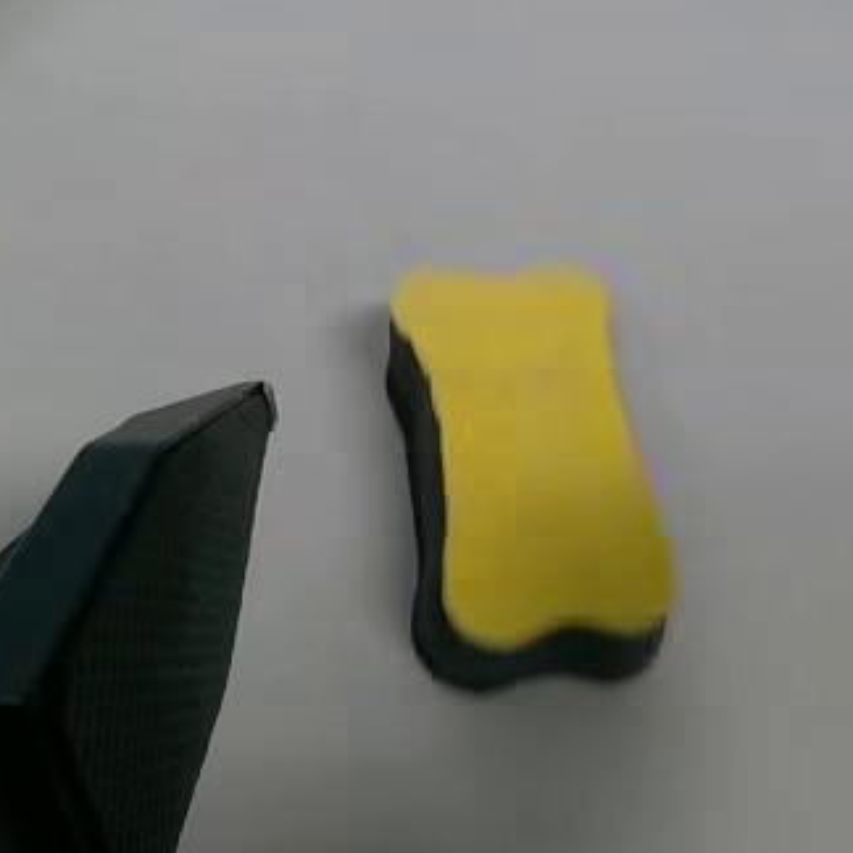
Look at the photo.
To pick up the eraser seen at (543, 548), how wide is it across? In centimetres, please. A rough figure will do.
3 cm

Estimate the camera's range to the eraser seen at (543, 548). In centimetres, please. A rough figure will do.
15 cm

